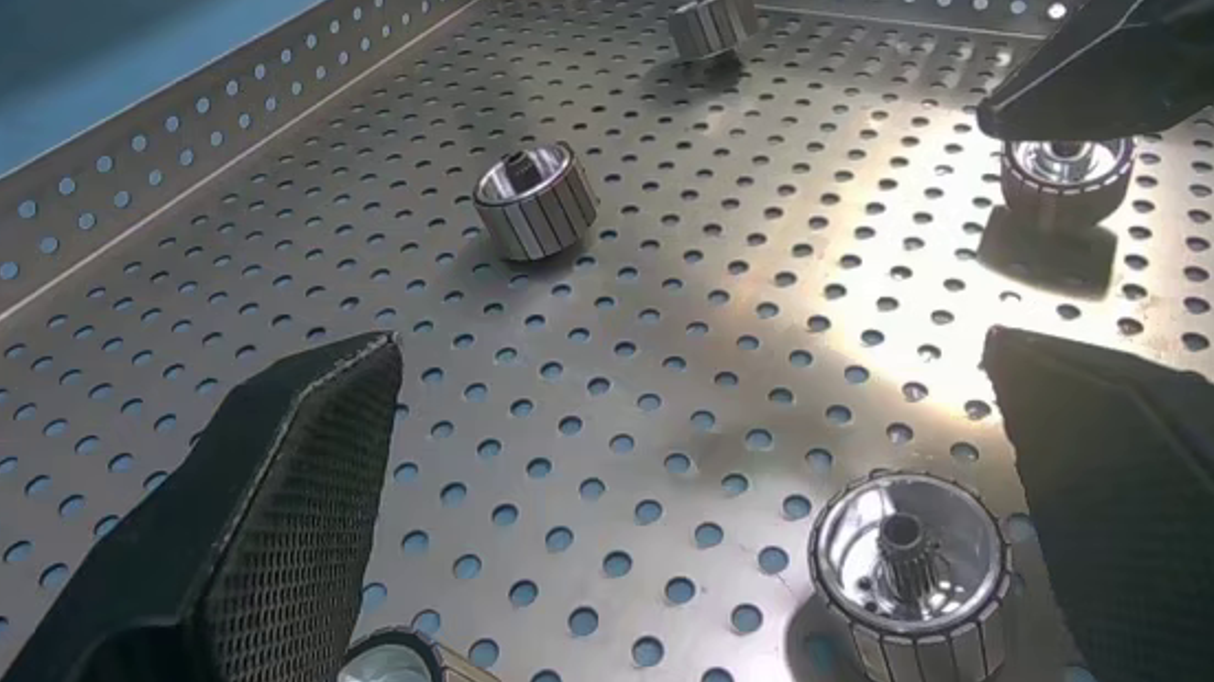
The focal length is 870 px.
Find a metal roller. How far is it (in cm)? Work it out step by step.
Pixel: (909, 553)
Edges: (817, 584), (1008, 584)
Size in pixels = 1008 - 817 = 191 px
True size: about 3.4 cm
Depth = focal length * true size / size in pixels = 870 * 3.4 / 191 = 15.5 cm
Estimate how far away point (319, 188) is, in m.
0.34
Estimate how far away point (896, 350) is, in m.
0.23
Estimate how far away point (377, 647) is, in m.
0.16
